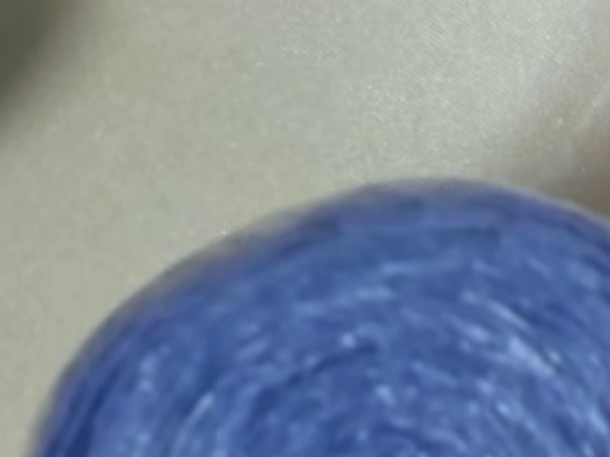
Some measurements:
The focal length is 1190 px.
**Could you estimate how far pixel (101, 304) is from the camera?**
It's about 8.2 inches away.

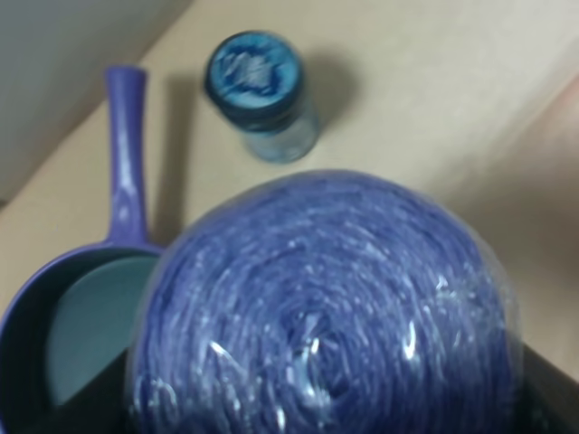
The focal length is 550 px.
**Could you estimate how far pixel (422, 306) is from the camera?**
It's about 2.9 inches away.

